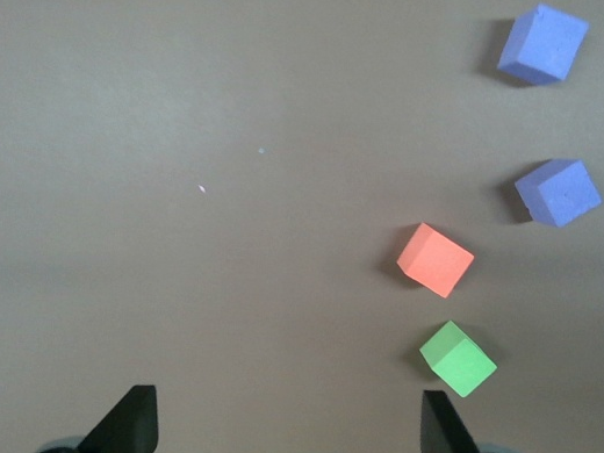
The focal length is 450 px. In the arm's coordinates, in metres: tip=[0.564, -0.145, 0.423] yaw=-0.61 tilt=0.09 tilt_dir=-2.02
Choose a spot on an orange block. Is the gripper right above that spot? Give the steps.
Orange block: pixel (432, 259)
Spot straight below the gripper: (306, 233)
Error right in the image ≈ 0.151 m
Error up in the image ≈ -0.025 m
Image right, in the arm's axes = (cos(yaw), sin(yaw)) = (cos(-0.61), sin(-0.61)) = (0.820, -0.573)
Image up, in the arm's axes = (-sin(yaw), cos(yaw)) = (0.573, 0.820)
Move = error right · image right + error up · image up = 0.151 · (0.820, -0.573) + (-0.025) · (0.573, 0.820) = (0.109, -0.107) m
New position = tip + move = (0.564, -0.145) + (0.109, -0.107) = (0.673, -0.252) m
Length of the move = √(0.109² + (-0.107)²) = 0.153 m
Lined up (within 0.02 m)? 0.153 ≥ 0.02, so no
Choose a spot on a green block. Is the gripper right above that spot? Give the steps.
Green block: pixel (452, 356)
Spot straight below the gripper: (306, 233)
Error right in the image ≈ 0.180 m
Error up in the image ≈ -0.150 m
Image right, in the arm's axes = (cos(yaw), sin(yaw)) = (cos(-0.61), sin(-0.61)) = (0.820, -0.573)
Image up, in the arm's axes = (-sin(yaw), cos(yaw)) = (0.573, 0.820)
Move = error right · image right + error up · image up = 0.180 · (0.820, -0.573) + (-0.150) · (0.573, 0.820) = (0.062, -0.226) m
New position = tip + move = (0.564, -0.145) + (0.062, -0.226) = (0.626, -0.371) m
Length of the move = √(0.062² + (-0.226)²) = 0.234 m
Lined up (within 0.02 m)? 0.234 ≥ 0.02, so no
